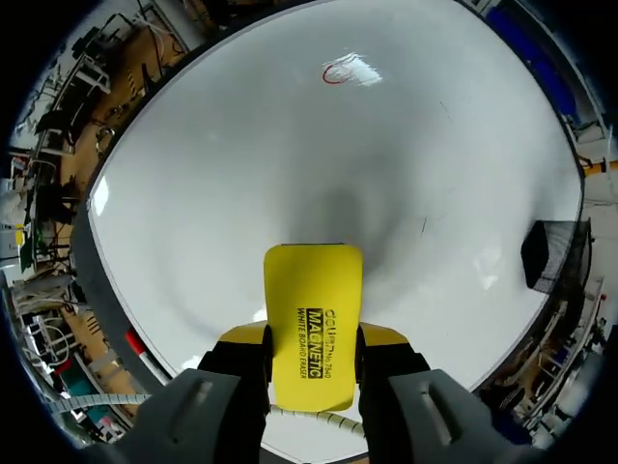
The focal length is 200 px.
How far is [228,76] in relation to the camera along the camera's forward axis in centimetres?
15.0

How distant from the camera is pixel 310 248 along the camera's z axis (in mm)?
97

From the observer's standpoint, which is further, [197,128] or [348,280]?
[197,128]

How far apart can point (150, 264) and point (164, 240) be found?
0.125ft

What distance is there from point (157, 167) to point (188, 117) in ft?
0.202

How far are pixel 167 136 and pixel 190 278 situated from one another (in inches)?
5.97

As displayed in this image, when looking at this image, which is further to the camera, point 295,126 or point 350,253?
point 295,126

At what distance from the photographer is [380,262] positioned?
6.16 inches

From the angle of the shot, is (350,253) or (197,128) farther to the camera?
(197,128)

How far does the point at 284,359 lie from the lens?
9.2 cm

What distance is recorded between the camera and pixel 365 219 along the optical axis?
0.508ft

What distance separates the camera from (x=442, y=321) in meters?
0.158

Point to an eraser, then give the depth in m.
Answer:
[314, 324], 0.093 m

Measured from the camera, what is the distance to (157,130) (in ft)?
0.512

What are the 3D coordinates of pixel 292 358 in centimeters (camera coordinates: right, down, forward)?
(-1.1, 6.3, 9.2)

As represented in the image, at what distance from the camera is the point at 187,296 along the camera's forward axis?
0.539ft

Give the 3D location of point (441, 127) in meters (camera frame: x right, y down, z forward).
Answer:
(0.123, -0.105, 0.146)

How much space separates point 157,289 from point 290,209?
0.168m
